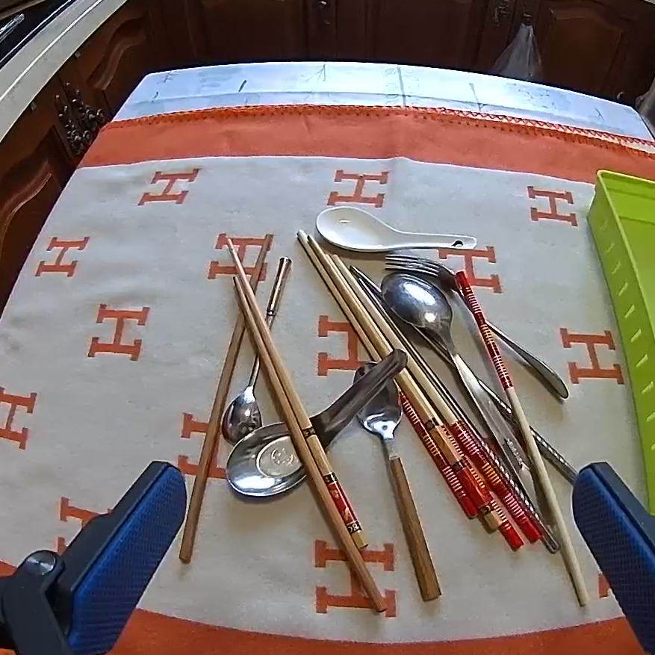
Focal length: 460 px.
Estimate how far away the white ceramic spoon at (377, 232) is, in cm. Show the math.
Actual size ≈ 12.3 cm
Edges: (316, 223), (472, 248)
Size in the image = √((472 − 316)² + (248 − 223)²) = 158 px
Distance from the camera = focal length × actual size ÷ size in the image = 460 × 12.3 ÷ 158 = 35.8 cm
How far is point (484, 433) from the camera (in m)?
0.28
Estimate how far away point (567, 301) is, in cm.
33.2
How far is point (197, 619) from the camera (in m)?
0.21
